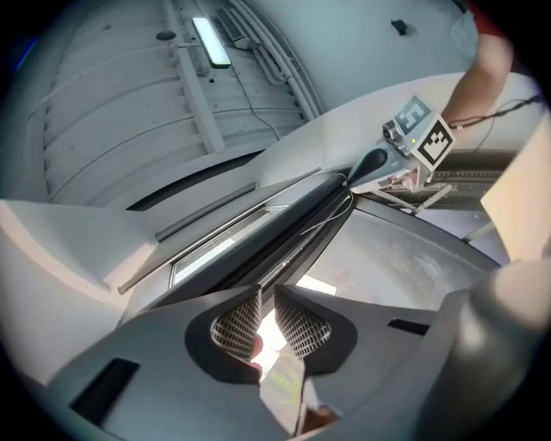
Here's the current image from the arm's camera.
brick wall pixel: Not visible
